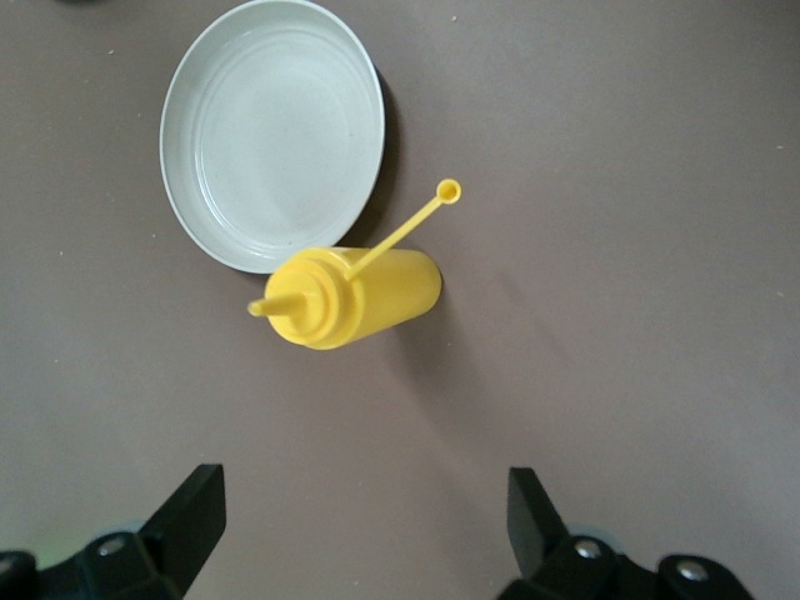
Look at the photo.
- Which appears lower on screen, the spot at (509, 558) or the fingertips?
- the spot at (509, 558)
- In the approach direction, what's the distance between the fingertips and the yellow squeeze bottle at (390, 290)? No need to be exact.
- 10 centimeters
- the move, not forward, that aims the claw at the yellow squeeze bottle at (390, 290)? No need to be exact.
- 1 centimeter right; 5 centimeters up
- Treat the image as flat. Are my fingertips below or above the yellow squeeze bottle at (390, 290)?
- below
